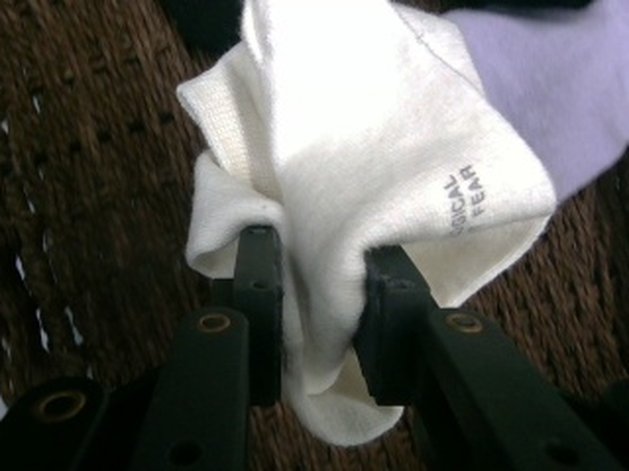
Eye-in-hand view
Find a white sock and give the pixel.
<354, 148>
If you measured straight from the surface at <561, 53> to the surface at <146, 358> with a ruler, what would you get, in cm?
18.5
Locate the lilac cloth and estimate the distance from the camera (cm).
<571, 87>, 15.0 cm
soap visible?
No.
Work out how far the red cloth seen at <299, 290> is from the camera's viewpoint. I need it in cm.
No red cloth in this image.
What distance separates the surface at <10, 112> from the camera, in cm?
14.8
